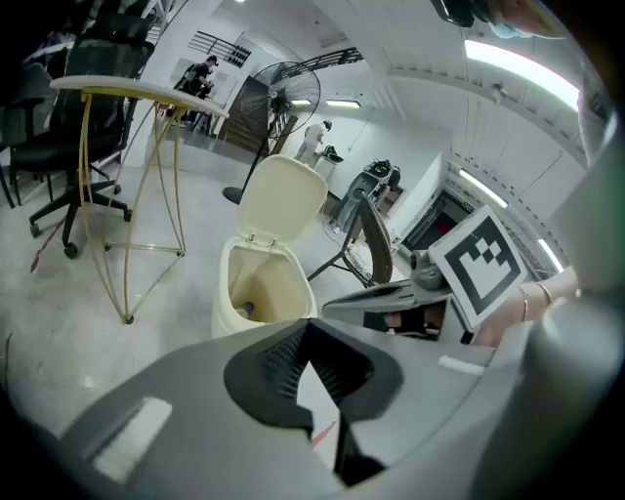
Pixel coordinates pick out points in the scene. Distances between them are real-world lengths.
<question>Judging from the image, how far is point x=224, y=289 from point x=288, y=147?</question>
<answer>18.8 ft</answer>
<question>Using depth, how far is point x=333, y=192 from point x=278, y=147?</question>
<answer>5.8 ft</answer>
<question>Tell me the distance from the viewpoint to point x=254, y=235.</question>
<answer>1.2 ft</answer>
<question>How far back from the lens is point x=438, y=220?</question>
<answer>16.3 ft</answer>
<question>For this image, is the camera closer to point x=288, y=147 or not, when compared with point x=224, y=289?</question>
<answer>no</answer>
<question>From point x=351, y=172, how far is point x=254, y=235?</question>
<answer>11.1 ft</answer>
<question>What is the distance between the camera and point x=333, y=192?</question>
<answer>11.2 ft</answer>
